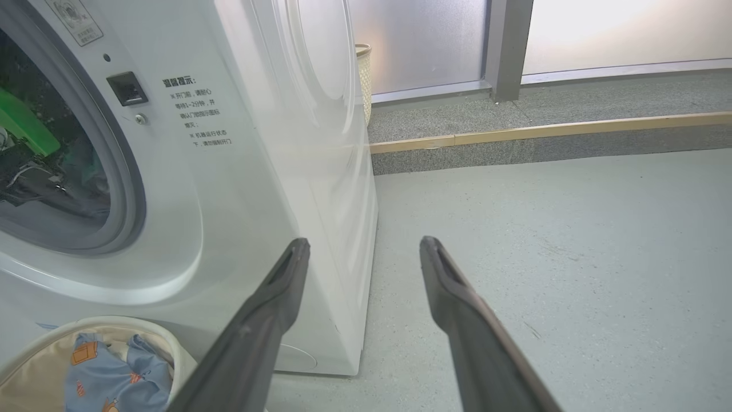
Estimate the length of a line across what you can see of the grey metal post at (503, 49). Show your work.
True size ≈ 12.9 cm
Edge pixels: (486, 49), (526, 51)
Apparent size = √((526 − 486)² + (51 − 49)²) = 40 px
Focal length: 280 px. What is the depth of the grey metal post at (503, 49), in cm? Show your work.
Distance from the camera = focal length × true size ÷ apparent size = 280 × 12.9 ÷ 40 = 90.3 cm
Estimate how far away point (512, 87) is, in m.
0.958
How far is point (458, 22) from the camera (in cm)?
95.9
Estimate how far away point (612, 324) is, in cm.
46.0
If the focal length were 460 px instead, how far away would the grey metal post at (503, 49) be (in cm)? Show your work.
Distance from the camera = focal length × true size ÷ apparent size = 460 × 12.9 ÷ 40 = 148.3 cm
